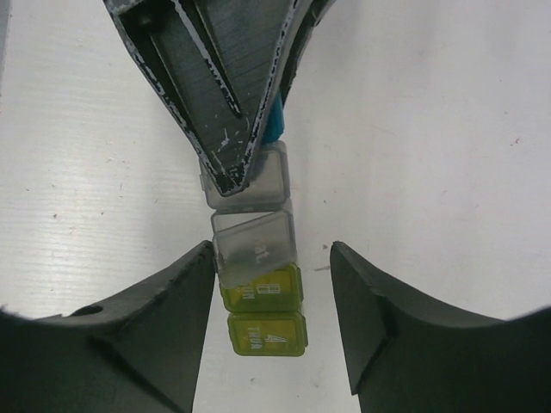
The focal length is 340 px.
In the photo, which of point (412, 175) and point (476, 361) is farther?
point (412, 175)

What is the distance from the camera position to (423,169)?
283 mm

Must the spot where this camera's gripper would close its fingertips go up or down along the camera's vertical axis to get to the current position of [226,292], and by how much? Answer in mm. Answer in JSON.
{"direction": "down", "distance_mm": 23}

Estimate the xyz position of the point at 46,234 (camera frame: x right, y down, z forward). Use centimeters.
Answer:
(-15.2, 1.7, 21.9)

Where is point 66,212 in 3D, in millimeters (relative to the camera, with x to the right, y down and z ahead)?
(-141, 3, 222)

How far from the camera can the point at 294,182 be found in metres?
0.257

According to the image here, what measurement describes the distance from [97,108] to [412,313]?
237 millimetres

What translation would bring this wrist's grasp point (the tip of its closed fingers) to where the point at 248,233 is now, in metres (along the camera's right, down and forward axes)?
(-0.011, -0.006, 0.003)

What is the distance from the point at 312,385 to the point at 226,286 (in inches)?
5.78

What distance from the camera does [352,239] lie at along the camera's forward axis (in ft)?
0.873

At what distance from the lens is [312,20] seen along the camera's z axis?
0.147 meters

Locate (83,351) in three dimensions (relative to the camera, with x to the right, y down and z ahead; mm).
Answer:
(-29, 21, 49)

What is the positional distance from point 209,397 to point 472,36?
37.2 cm

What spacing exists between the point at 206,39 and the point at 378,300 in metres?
0.105

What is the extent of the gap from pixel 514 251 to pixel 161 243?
0.999 ft

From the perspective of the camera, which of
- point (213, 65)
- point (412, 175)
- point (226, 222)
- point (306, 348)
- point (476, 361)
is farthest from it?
point (412, 175)

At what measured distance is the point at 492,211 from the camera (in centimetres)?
29.7

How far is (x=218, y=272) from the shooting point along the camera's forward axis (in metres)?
0.160

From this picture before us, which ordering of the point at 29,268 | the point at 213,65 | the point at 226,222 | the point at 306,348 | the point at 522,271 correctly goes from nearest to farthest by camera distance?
the point at 213,65, the point at 226,222, the point at 29,268, the point at 306,348, the point at 522,271

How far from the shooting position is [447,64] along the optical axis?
29.2cm

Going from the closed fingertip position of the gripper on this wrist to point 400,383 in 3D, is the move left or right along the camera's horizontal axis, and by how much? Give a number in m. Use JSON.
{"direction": "right", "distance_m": 0.027}

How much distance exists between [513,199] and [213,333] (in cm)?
28.7

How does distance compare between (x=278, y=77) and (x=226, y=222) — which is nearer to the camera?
(x=278, y=77)

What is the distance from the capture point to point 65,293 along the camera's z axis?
0.221 meters

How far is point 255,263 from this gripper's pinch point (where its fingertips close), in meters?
0.012

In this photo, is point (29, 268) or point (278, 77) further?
point (29, 268)

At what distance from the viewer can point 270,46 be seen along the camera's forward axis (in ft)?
0.392
